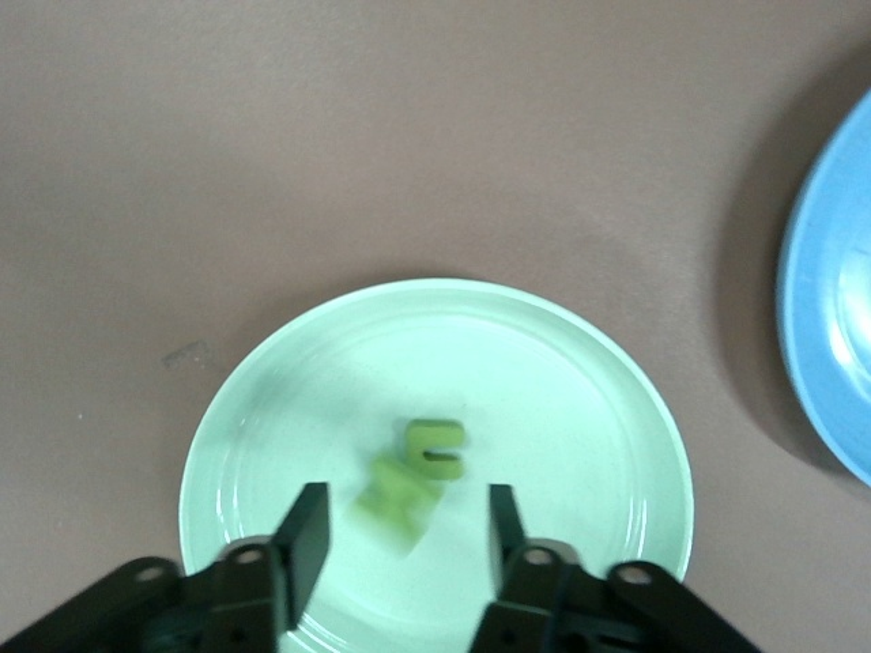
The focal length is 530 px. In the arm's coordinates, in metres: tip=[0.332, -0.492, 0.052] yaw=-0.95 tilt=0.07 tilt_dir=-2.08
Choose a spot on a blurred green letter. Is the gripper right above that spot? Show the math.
Blurred green letter: pixel (395, 498)
Where the gripper would land: (410, 472)
Error right in the image ~ -0.007 m
Error up in the image ~ -0.011 m
Image right, in the arm's axes = (cos(yaw), sin(yaw)) = (cos(-0.95), sin(-0.95)) = (0.582, -0.813)
Image up, in the arm's axes = (-sin(yaw), cos(yaw)) = (0.813, 0.582)
Move = error right * image right + error up * image up = -0.007 * (0.582, -0.813) + (-0.011) * (0.813, 0.582) = (-0.013, -0.001) m
New position = tip + move = (0.332, -0.492) + (-0.013, -0.001) = (0.319, -0.493) m
Distance to move = sqrt((-0.013)**2 + (-0.001)**2) = 0.013 m
Lined up (within 0.02 m)? 0.013 < 0.02, so yes
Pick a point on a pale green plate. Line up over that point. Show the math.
Pale green plate: pixel (585, 393)
Where the gripper would land: (410, 472)
Error right in the image ~ 0.070 m
Error up in the image ~ 0.030 m
Image right, in the arm's axes = (cos(yaw), sin(yaw)) = (cos(-0.95), sin(-0.95)) = (0.582, -0.813)
Image up, in the arm's axes = (-sin(yaw), cos(yaw)) = (0.813, 0.582)
Move = error right * image right + error up * image up = 0.070 * (0.582, -0.813) + 0.030 * (0.813, 0.582) = (0.065, -0.039) m
New position = tip + move = (0.332, -0.492) + (0.065, -0.039) = (0.397, -0.531) m
Distance to move = sqrt(0.065**2 + (-0.039)**2) = 0.076 m
Already lined up (within 0.02 m)? 0.076 >= 0.02, so no
